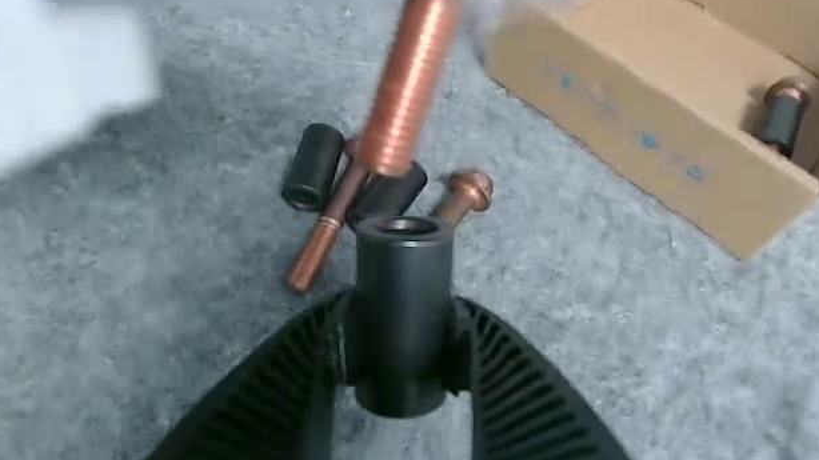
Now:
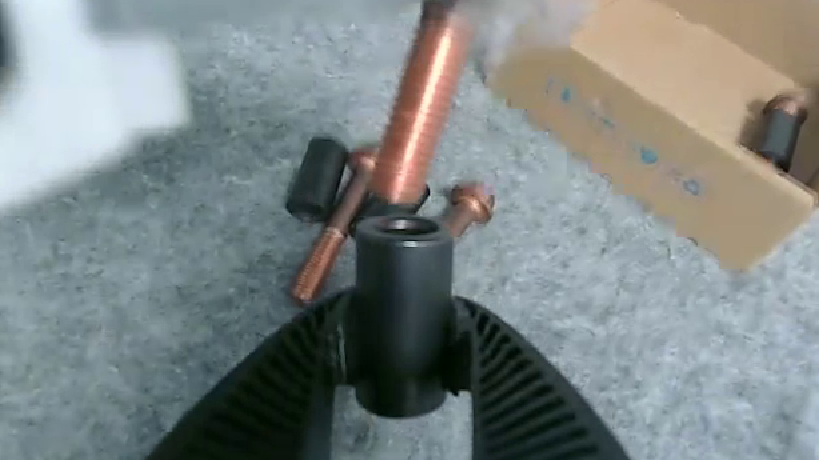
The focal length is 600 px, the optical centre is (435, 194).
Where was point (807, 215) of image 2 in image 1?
[810, 202]
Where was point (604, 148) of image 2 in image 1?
[605, 134]
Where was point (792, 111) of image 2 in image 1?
[795, 97]
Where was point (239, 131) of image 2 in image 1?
[233, 118]
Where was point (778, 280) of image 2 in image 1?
[781, 267]
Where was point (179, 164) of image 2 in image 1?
[173, 152]
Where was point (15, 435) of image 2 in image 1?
[7, 428]
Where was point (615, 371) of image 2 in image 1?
[616, 359]
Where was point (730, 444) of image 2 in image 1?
[732, 433]
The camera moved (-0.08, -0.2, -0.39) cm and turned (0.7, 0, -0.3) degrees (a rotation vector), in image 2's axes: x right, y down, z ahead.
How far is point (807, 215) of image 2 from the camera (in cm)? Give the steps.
In image 1: (810, 202)
Lens distortion: small
With the camera's turn undone = (810, 202) rotated by (-0.7, 0, 0.3) degrees = (810, 211)
Shift in y = 211 - 215 = -4 px, too small to triangulate
Depth by eye ≈ 22.2 cm
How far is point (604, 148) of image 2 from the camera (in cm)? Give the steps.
In image 1: (605, 134)
Lens distortion: small
With the camera's turn undone = (605, 134) rotated by (-0.7, 0, 0.3) degrees = (605, 142)
Shift in y = 142 - 148 = -6 px, too small to triangulate
Depth by eye ≈ 27.4 cm
